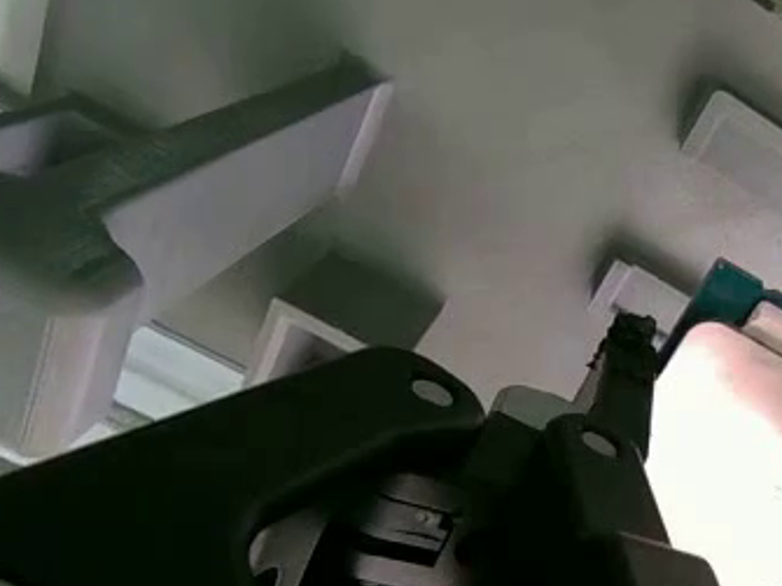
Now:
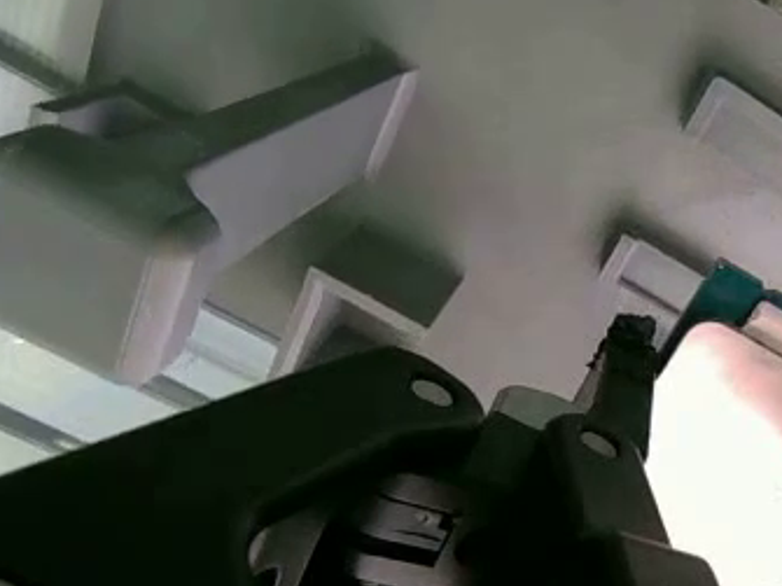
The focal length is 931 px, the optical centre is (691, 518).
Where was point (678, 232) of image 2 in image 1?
[675, 257]
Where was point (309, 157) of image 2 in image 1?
[265, 182]
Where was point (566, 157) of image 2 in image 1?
[553, 176]
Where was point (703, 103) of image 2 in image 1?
[703, 119]
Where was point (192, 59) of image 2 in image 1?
[147, 70]
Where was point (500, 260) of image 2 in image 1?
[484, 285]
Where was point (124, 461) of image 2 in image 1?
on the gripper
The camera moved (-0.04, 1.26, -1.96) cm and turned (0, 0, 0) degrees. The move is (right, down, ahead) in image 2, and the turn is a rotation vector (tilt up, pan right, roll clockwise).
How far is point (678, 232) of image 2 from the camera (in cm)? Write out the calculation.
In image 1: (675, 257)
Lens distortion: small
With the camera's turn undone = (675, 257) rotated by (0, 0, 0) degrees = (675, 257)
Parallax in y = 257 - 232 = 25 px
Pixels from centre = 257 - 518 = -261 px
Depth = (focal length * move down - pixels from centre * move ahead) / parallax = (931 * 1.26 - (-261) * (-1.96)) / 25 = (1173.06 - 511.56) / 25 = 661.5 / 25 = 26.5 cm
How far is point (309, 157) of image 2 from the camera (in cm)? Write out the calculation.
In image 1: (265, 182)
Lens distortion: small
With the camera's turn undone = (265, 182) rotated by (0, 0, 0) degrees = (265, 182)
Parallax in x = 265 - 309 = -44 px
Pixels from centre = 265 - 691 = -426 px
Depth = (focal length * move right - pixels from centre * move ahead) / parallax = (931 * (-0.04) - (-426) * (-1.96)) / (-44) = (-37.24 - 834.96) / (-44) = -872.2 / (-44) = 19.8 cm
